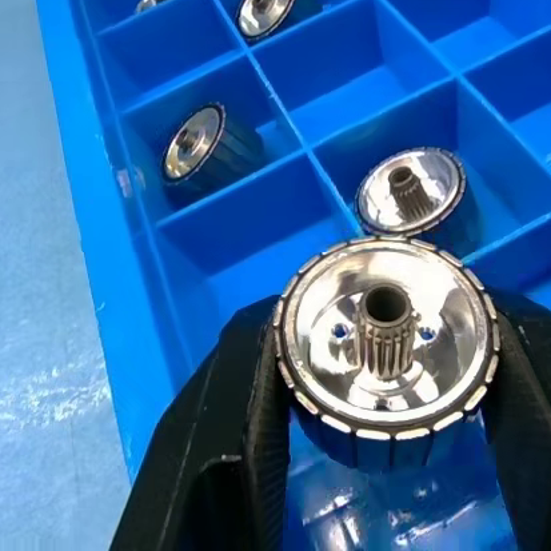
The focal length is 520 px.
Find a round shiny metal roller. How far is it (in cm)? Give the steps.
Position in the image: (386, 324)
Edges: (370, 237), (408, 465)
Span in pixels = √((408 − 370)² + (465 − 237)²) = 231 px
True span ≈ 4.0 cm
Distance from the camera = focal length × true span / span in pixels = 520 × 4.0 / 231 = 9.0 cm
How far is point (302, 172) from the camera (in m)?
0.162
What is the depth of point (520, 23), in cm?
20.0
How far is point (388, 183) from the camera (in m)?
0.159
